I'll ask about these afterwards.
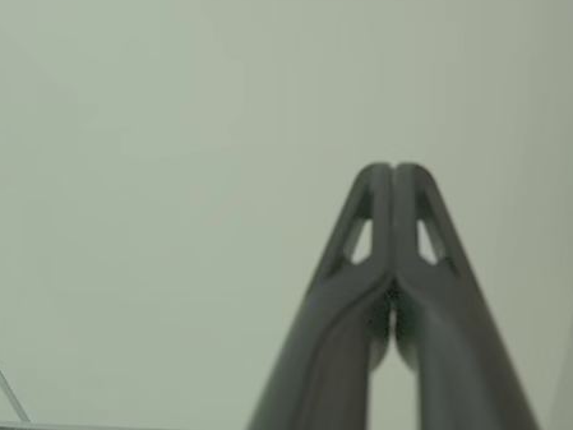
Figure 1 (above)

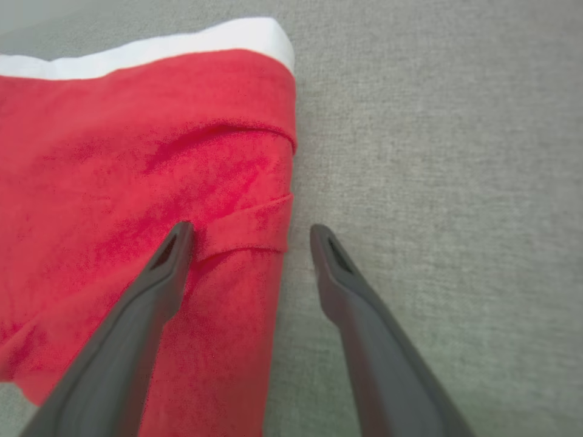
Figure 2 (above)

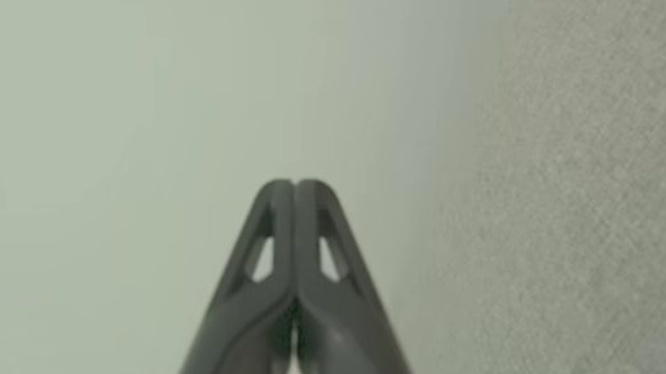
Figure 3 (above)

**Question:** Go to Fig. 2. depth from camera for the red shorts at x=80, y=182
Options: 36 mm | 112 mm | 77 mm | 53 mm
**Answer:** 112 mm

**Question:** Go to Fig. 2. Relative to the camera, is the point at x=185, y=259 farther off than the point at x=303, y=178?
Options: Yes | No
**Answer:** No

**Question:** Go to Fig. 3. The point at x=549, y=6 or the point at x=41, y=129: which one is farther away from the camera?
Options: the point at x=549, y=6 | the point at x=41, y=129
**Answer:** the point at x=41, y=129

